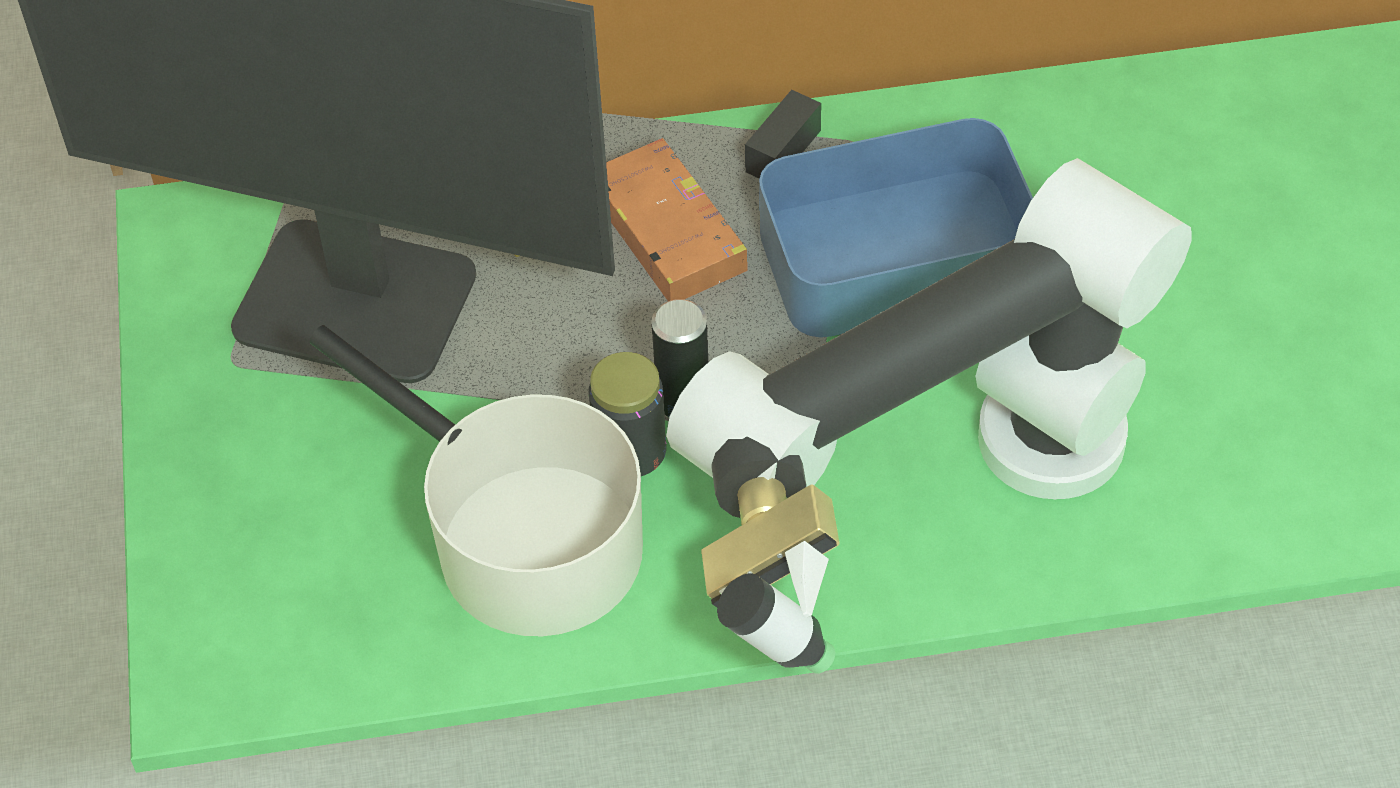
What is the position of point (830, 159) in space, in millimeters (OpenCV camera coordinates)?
(135, -243, 2697)

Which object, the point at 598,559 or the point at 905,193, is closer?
the point at 598,559

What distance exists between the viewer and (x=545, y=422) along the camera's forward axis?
98.23 inches

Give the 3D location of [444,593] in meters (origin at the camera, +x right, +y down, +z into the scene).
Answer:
(-0.242, 0.189, 2.472)

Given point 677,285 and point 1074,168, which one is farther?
point 677,285

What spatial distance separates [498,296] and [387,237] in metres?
0.141

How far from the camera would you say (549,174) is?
2.417 meters

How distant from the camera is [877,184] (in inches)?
108.20

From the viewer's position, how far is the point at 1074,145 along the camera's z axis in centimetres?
279.1

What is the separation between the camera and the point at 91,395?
3590 millimetres

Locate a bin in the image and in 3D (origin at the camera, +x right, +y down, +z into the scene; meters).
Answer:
(885,218), at (0.194, -0.184, 2.731)

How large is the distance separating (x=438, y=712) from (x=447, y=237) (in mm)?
469

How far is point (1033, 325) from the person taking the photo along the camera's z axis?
2.358m

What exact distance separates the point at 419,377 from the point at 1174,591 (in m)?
0.772

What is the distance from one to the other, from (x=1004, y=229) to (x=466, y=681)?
754 millimetres

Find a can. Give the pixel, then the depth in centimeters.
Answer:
[678, 346], 248.3 centimeters

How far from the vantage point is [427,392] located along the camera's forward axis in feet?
8.582

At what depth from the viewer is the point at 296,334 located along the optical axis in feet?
8.693

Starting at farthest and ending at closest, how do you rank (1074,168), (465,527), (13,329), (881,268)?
(13,329)
(881,268)
(465,527)
(1074,168)
